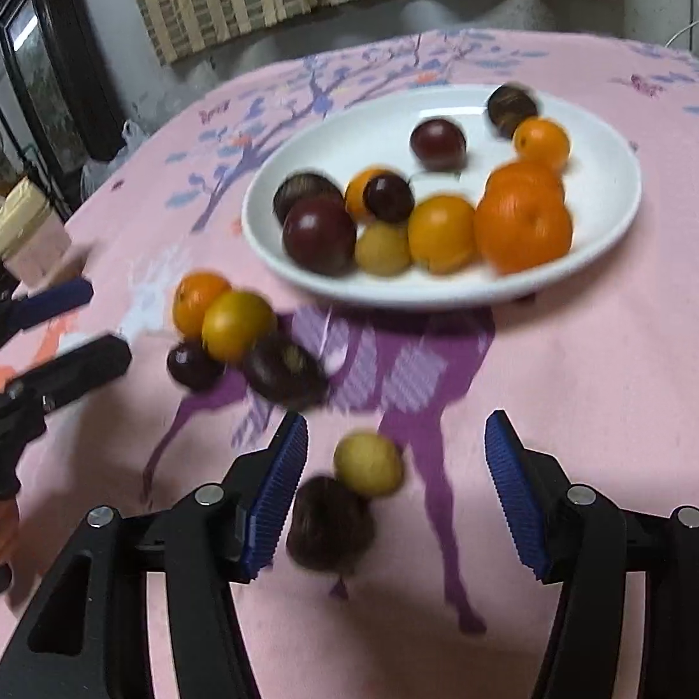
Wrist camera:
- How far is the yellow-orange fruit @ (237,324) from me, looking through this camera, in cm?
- The depth is 18 cm.
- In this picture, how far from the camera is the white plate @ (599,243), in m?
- I'd estimate 0.15 m.
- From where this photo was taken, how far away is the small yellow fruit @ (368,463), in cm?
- About 13 cm.
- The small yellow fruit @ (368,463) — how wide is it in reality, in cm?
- 3 cm, roughly.
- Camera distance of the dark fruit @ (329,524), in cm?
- 12 cm, roughly.
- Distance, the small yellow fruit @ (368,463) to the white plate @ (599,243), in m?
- Approximately 0.13 m.
